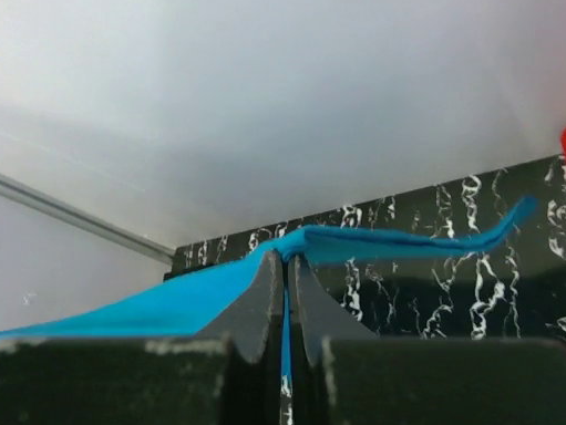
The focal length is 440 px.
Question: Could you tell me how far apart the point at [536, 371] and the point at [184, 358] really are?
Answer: 3 centimetres

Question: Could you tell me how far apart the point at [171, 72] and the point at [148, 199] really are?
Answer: 39 centimetres

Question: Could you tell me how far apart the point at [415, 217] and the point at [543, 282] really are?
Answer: 21 centimetres

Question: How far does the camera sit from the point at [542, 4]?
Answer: 40 centimetres

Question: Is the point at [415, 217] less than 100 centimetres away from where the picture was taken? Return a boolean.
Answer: true

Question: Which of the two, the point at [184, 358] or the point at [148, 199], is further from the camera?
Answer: the point at [148, 199]

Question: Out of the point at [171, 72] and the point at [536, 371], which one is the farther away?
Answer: the point at [171, 72]

